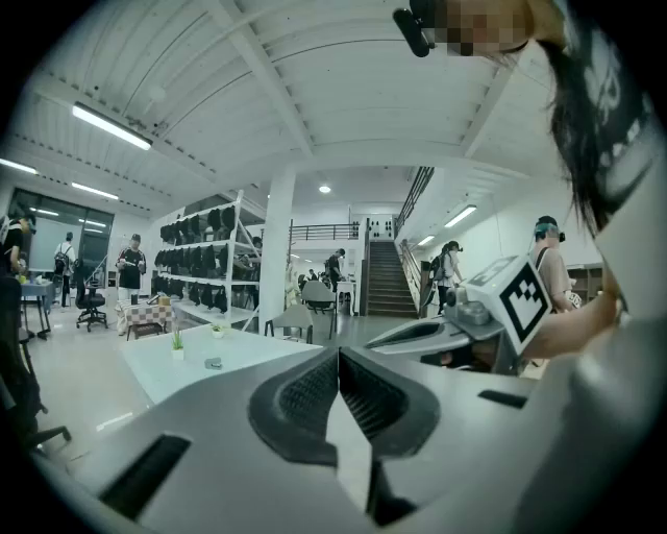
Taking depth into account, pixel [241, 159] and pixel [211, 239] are 1.45 metres apart.
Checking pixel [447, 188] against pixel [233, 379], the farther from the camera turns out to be pixel [447, 188].
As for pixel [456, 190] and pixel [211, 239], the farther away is pixel [456, 190].
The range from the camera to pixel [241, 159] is 2.02 metres.
